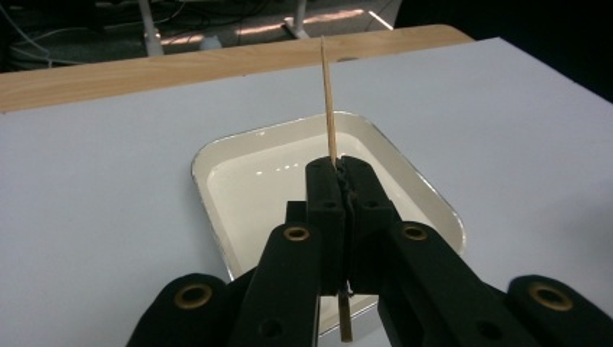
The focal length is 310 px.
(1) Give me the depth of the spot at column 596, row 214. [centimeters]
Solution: The depth is 25.3 cm.
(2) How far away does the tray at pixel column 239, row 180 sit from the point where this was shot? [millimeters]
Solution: Its depth is about 231 mm.
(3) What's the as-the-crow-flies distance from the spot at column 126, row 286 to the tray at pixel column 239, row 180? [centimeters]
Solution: Just about 9.7 cm.
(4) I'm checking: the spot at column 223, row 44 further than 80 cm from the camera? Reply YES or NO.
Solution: YES.
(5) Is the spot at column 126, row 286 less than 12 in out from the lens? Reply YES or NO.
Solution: YES.
